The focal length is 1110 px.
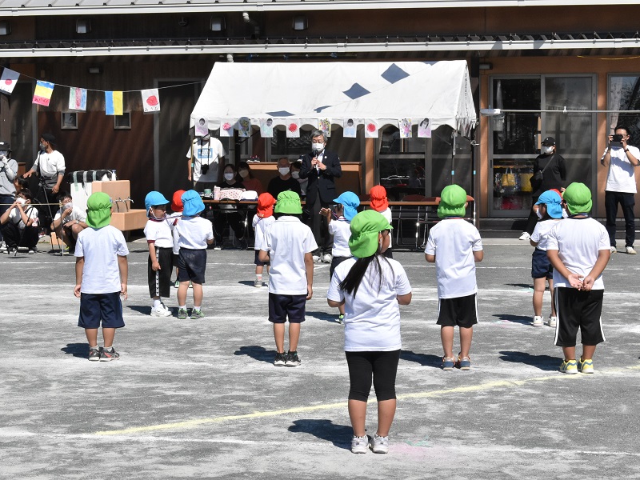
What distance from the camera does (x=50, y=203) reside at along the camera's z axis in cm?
2133

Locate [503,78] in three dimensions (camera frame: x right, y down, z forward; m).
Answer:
(3.76, -3.30, 22.71)

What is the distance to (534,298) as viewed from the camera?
12.2m

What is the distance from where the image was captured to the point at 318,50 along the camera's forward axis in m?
22.0

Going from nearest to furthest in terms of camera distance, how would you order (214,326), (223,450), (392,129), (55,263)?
1. (223,450)
2. (214,326)
3. (55,263)
4. (392,129)

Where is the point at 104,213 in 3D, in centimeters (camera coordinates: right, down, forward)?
(-206, -26, 1057)

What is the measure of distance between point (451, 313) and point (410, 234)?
40.5 feet

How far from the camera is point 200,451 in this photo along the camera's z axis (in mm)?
7109

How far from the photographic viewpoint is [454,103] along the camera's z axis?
19.6 meters

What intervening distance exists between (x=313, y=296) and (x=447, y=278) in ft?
16.4

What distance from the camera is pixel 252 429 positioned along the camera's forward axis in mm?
7709

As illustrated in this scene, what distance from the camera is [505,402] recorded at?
8.53m

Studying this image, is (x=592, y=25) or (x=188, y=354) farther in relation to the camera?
(x=592, y=25)

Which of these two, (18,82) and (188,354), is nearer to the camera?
(188,354)

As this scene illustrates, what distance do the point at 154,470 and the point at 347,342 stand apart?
151 cm

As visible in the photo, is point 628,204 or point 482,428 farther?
point 628,204

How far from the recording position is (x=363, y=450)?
280 inches

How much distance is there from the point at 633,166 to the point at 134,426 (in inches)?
545

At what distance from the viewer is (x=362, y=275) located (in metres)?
7.30

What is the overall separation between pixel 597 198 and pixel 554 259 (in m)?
13.6

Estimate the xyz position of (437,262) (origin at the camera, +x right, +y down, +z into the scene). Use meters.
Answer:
(1.06, 0.21, 10.06)

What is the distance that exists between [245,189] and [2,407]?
1318 centimetres

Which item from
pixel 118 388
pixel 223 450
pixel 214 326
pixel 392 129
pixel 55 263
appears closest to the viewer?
pixel 223 450
